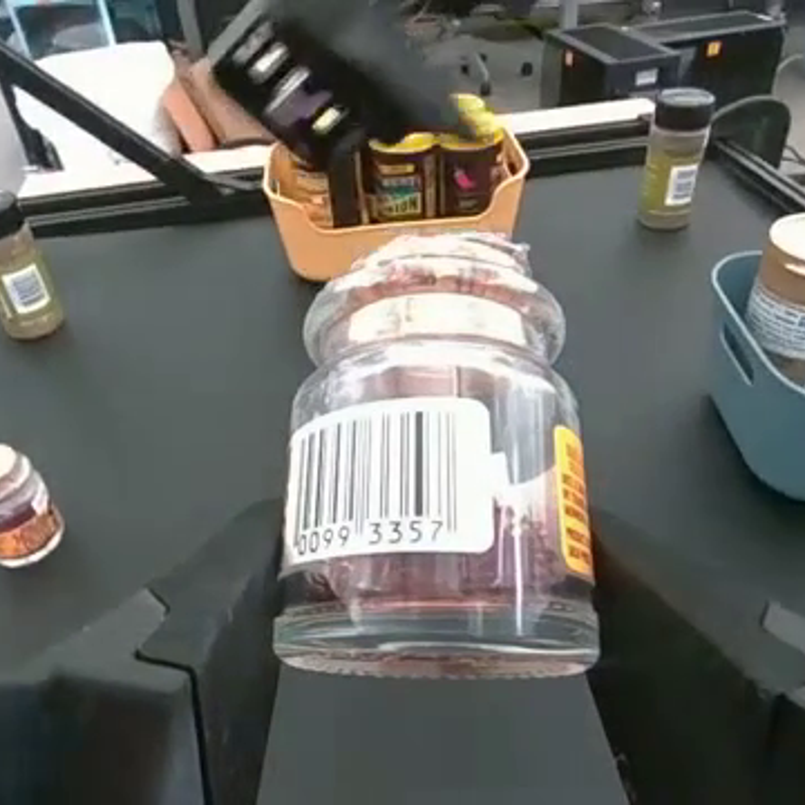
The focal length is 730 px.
How much jaw opening does the barcode label at (x=392, y=495) require? I need it in m. Tell me briefly.
Answer:
Maybe 0.018 meters.
